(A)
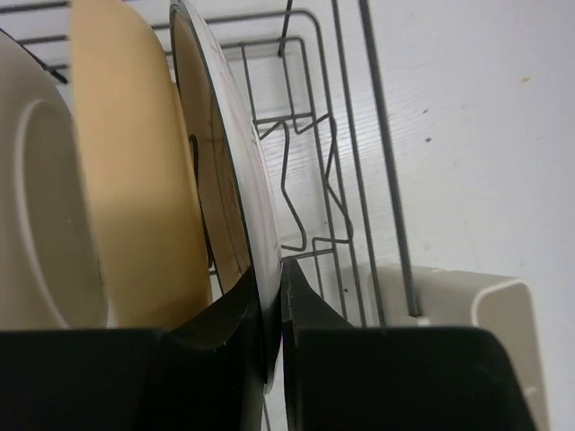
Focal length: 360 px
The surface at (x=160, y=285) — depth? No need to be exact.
10 centimetres
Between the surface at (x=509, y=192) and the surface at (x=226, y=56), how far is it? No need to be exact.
28 centimetres
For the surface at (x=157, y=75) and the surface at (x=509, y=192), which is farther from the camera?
the surface at (x=509, y=192)
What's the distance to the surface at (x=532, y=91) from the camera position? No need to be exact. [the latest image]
32 centimetres
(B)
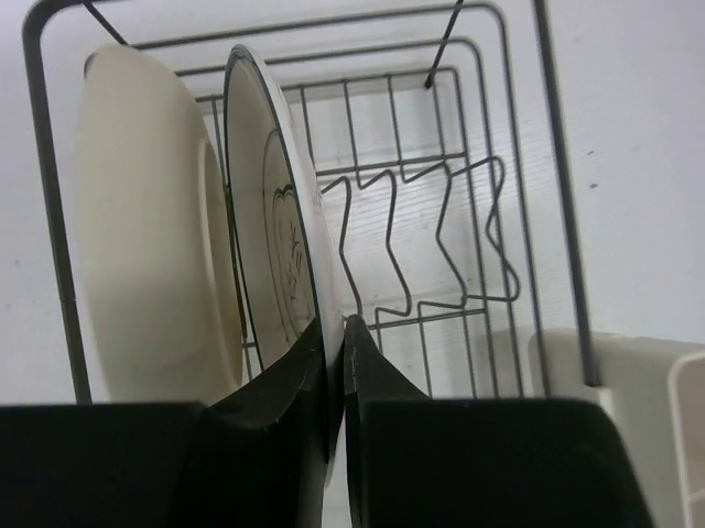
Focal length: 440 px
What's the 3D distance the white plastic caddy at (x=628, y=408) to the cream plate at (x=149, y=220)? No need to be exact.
22 centimetres
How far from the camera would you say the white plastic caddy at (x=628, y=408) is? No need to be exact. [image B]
20 centimetres
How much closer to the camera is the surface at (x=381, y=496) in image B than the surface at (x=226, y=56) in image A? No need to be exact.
26 centimetres
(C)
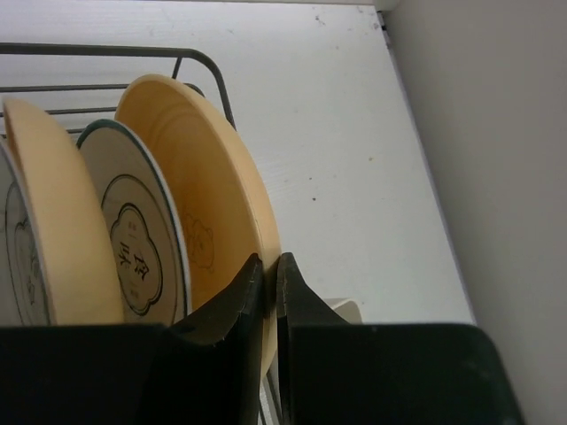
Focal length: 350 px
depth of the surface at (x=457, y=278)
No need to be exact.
51 centimetres
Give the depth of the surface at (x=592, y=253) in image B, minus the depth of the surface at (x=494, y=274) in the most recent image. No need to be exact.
-19 centimetres
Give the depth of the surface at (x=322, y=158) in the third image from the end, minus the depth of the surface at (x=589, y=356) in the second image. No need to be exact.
9 centimetres
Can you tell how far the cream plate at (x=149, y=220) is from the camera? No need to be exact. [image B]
13 centimetres
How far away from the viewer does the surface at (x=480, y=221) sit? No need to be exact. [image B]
32 centimetres
